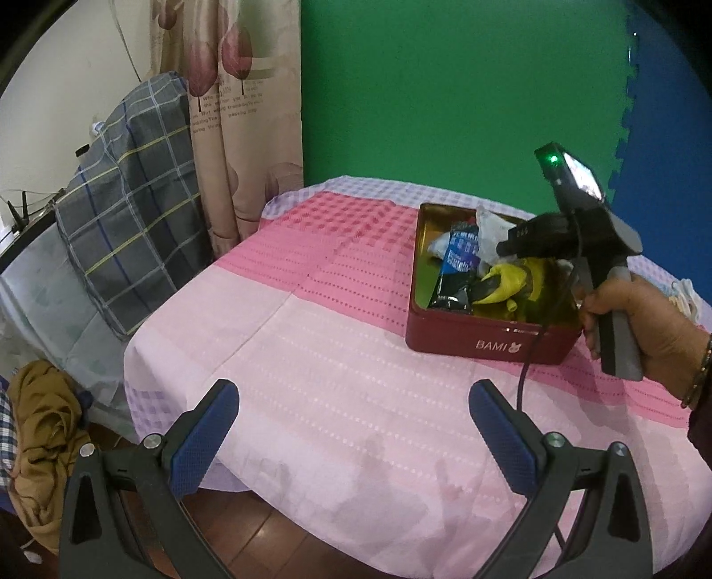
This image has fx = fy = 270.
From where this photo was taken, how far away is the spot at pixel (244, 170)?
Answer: about 0.491 meters
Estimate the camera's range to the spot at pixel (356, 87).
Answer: about 0.482 meters
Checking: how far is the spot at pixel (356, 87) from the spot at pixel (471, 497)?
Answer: about 0.714 meters
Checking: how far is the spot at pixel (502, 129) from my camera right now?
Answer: about 0.406 meters
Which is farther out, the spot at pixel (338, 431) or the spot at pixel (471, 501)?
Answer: the spot at pixel (338, 431)
